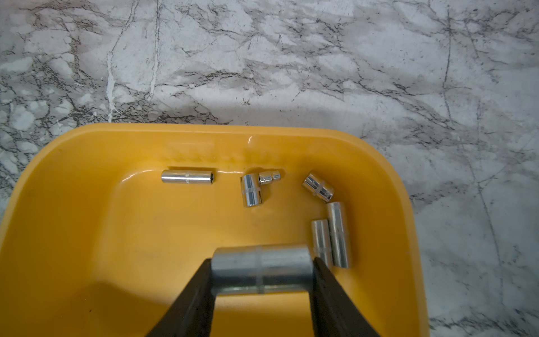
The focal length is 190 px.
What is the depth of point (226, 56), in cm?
21.5
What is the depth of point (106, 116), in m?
0.203
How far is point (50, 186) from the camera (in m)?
0.129
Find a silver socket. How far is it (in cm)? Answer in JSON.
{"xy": [276, 271], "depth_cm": 8.2}
